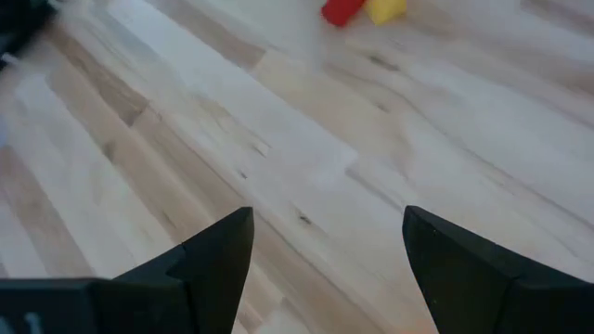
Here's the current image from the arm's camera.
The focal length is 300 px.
planar TCP move to the red block: Right by 0.9 inches, up by 3.6 inches.
the red block depth value: 11.4 inches.
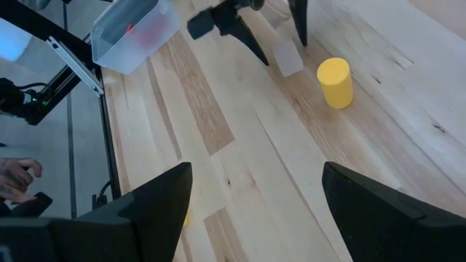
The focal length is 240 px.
planar TCP move to the small yellow wooden cylinder at pixel [333, 73]: Right by 3.3 inches, up by 1.1 inches.
the small yellow wooden cylinder at pixel [333, 73] depth value: 8.9 inches.
